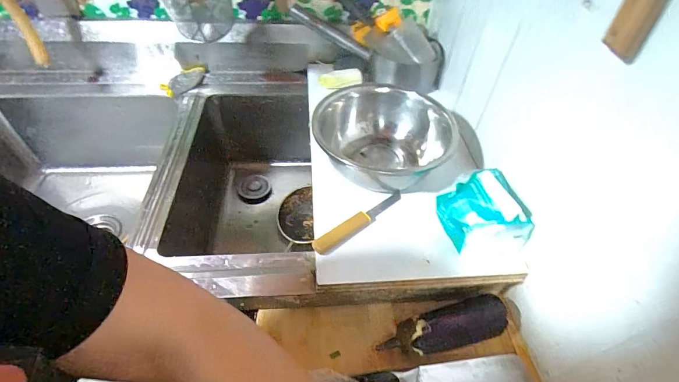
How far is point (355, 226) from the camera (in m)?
0.52
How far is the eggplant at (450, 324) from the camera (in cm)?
48.4
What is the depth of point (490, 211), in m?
0.48
